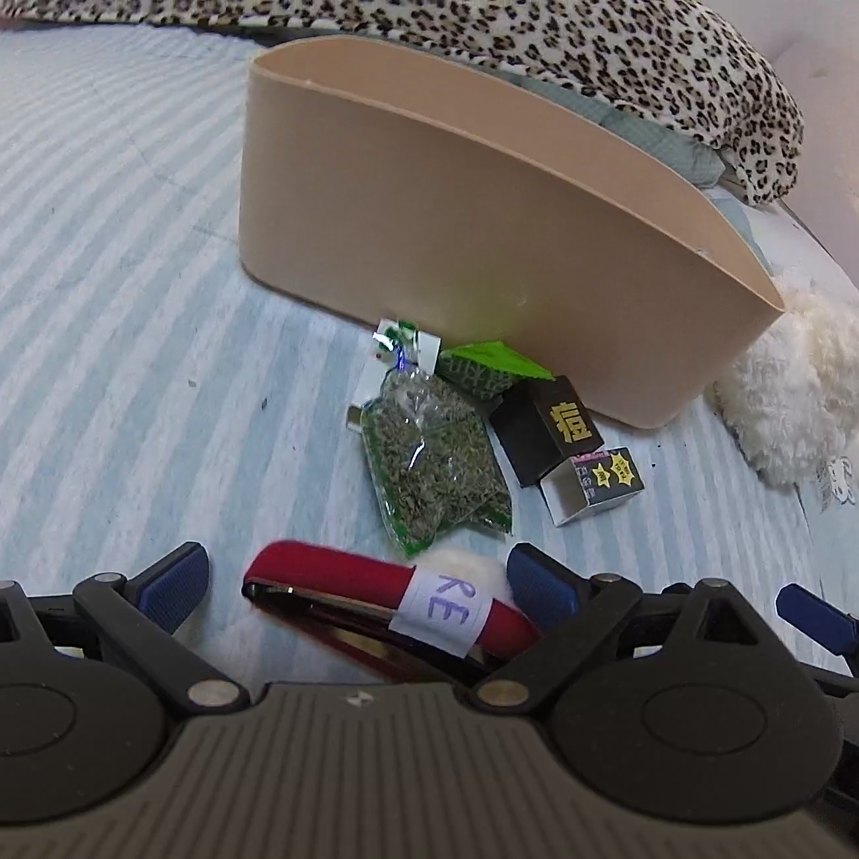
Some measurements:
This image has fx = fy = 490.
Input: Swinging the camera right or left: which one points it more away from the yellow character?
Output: left
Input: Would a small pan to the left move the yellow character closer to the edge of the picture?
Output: yes
